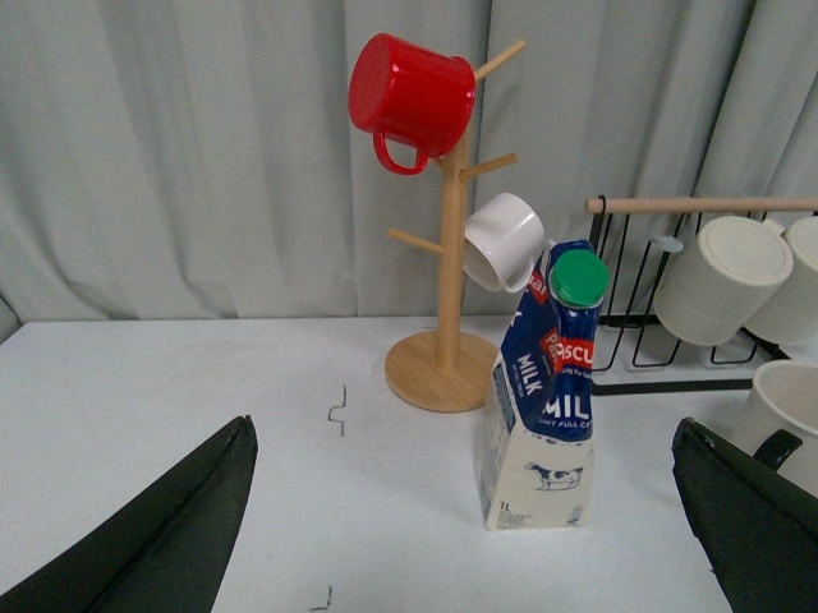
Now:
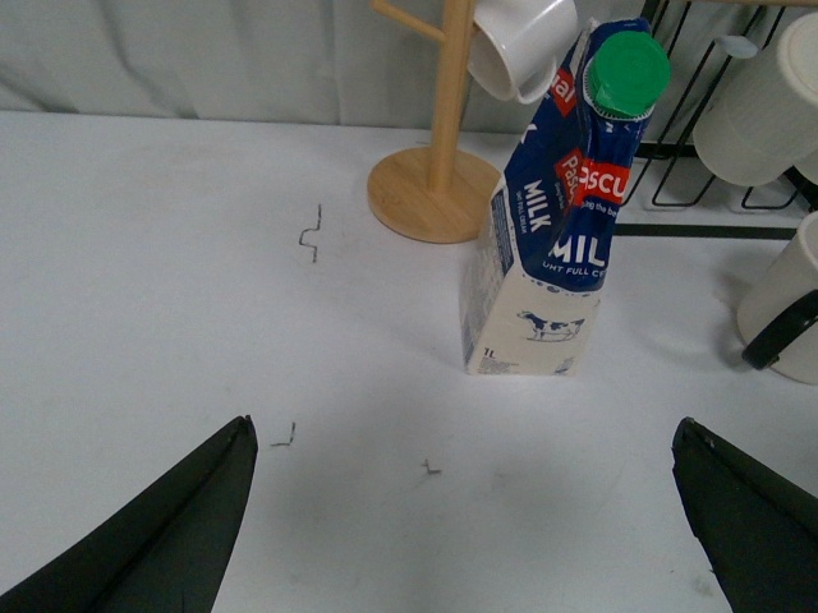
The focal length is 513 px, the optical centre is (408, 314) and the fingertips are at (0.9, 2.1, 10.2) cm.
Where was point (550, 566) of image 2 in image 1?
out of view
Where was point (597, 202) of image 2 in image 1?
[574, 368]
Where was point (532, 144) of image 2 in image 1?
[520, 326]
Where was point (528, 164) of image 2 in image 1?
[519, 341]
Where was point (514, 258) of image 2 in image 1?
[516, 418]
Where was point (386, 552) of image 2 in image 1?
out of view
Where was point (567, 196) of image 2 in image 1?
[552, 365]
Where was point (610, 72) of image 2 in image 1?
[566, 277]
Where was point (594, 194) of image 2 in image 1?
[571, 362]
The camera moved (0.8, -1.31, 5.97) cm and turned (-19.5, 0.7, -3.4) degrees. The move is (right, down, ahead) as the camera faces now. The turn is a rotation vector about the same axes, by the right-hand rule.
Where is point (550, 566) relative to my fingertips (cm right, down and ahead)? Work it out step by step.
In image 1: out of view, so can't triangulate
Estimated depth ≈ 26.8 cm
Right of the camera ≈ 7.5 cm
Down from the camera ≈ 13.3 cm
From the fingertips = (right, down, depth) - fingertips = (7.5, 13.3, 26.8) - (0.9, 2.1, 10.2) = (6.6, 11.2, 16.6) cm
Between the fingers? no
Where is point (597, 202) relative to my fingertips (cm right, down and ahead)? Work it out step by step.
In image 1: (574, 368)
Lens distortion: small
Without the rotation = (574, 368) rotated by (19.5, -0.7, 3.4) degrees = (572, 201)
Parallax in x = 572 - 597 = -25 px
Pixels from centre = 572 - 408 = 164 px
Depth = (focal length · move right - pixels from centre · move ahead) / parallax = (513 · 0.8 - 164 · 5.97) / (-25) = (410.4 - 979.08) / (-25) = -568.68 / (-25) = 22.7 cm
Right of the camera = (x - centre x) · depth / focal length = (597 - 408) · 22.7 / 513 = 8.4 cm
Down from the camera = (y - centre y) · depth / focal length = (202 - 314) · 22.7 / 513 = -5.0 cm
From the fingertips = (right, down, depth) - fingertips = (8.4, -5.0, 22.7) - (0.9, 2.1, 10.2) = (7.5, -7.1, 12.5) cm
Between the fingers? no
